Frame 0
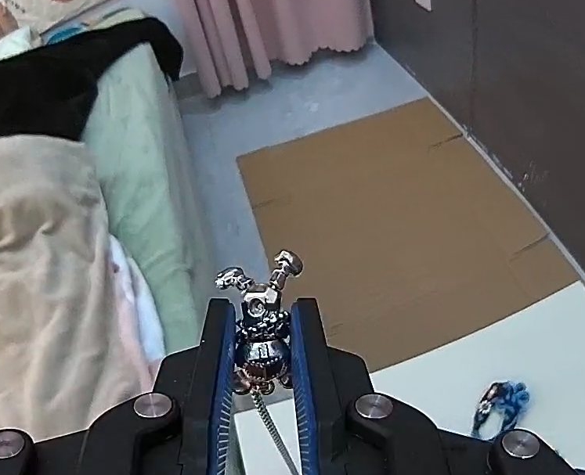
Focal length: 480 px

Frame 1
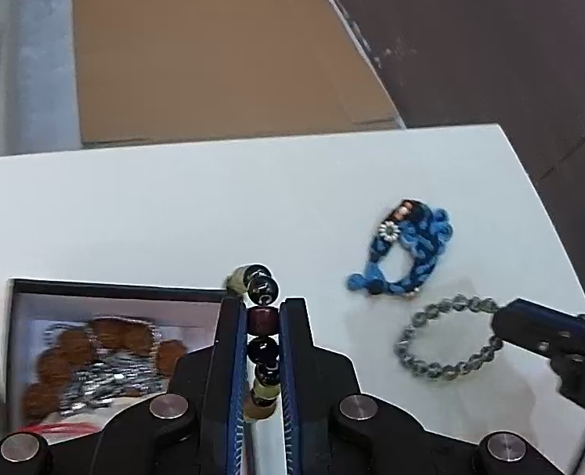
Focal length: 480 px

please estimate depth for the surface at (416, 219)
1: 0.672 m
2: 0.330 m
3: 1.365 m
2: 0.330 m

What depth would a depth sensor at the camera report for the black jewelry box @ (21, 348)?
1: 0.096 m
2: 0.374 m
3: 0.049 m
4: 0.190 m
4: 0.190 m

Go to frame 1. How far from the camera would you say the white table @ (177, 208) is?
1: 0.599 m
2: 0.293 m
2: 0.293 m

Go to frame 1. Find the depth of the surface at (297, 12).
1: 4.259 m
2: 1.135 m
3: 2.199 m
2: 1.135 m

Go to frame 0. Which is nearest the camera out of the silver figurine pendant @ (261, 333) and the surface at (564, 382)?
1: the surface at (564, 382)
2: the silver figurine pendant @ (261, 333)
2: the silver figurine pendant @ (261, 333)

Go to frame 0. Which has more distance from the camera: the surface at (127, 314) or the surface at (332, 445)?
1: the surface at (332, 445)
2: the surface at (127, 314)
2: the surface at (127, 314)

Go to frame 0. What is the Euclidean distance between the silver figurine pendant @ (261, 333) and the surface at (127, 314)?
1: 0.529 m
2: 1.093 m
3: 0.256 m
1: 0.529 m

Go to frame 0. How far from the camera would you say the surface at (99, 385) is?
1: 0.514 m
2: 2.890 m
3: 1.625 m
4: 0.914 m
1: 0.514 m

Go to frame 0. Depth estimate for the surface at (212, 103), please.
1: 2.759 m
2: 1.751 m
2: 1.751 m

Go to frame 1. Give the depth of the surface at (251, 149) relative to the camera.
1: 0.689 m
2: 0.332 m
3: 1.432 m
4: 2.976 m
2: 0.332 m

